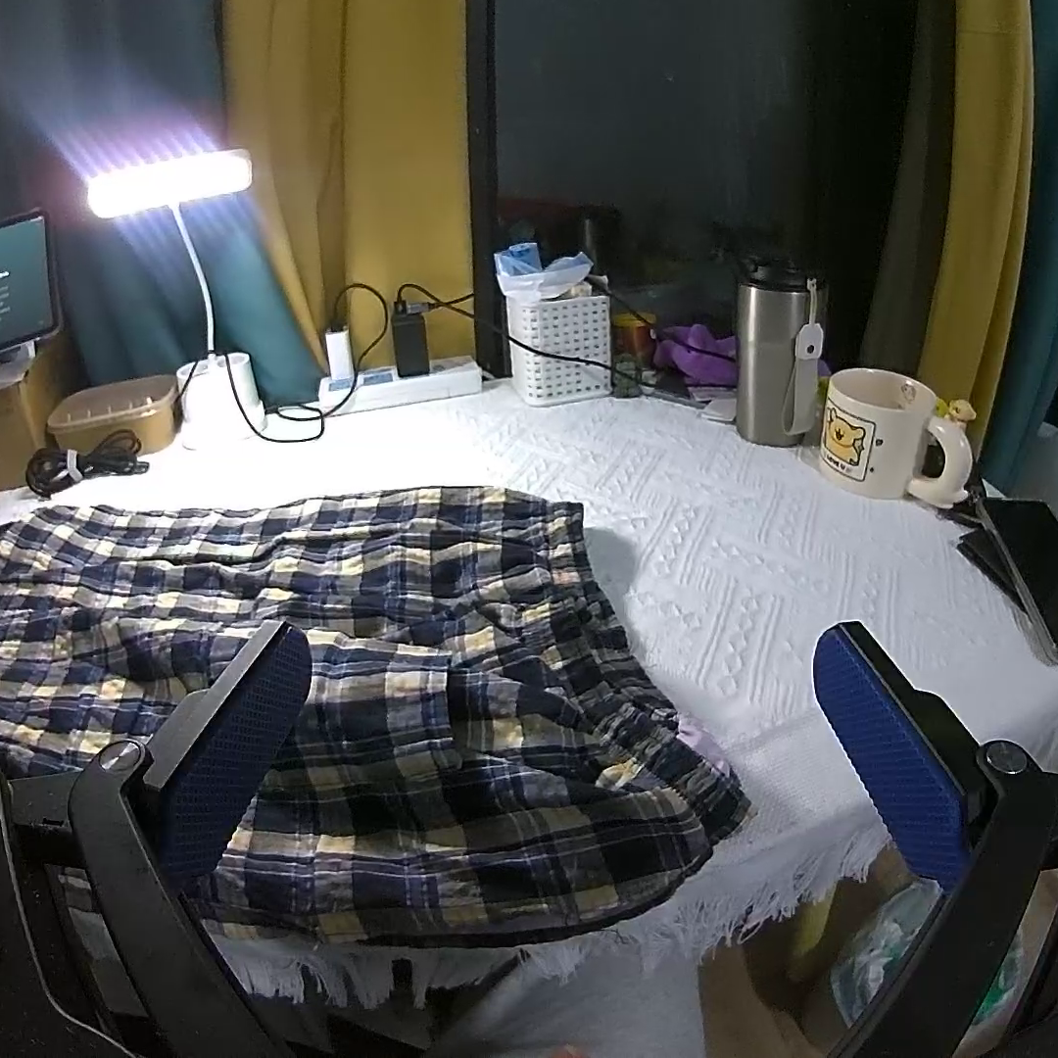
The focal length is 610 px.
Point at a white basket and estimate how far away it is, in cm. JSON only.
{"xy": [565, 325], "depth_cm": 61.1}
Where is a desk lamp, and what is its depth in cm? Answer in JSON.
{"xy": [163, 184], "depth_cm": 40.5}
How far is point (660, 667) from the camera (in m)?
0.32
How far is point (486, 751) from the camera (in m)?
0.24
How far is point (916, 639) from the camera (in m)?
0.32
